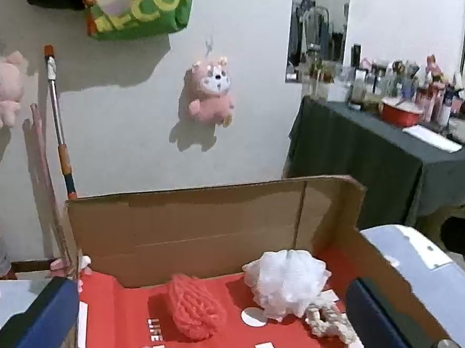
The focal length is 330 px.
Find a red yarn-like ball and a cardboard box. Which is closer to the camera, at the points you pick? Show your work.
Red yarn-like ball: pixel (199, 317), depth: about 32.0 cm
Cardboard box: pixel (203, 233), depth: about 38.8 cm
Comparison: 32.0 < 38.8
Closer: red yarn-like ball
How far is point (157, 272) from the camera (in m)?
0.40
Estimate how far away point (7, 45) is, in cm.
89.9
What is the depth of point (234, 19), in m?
1.10
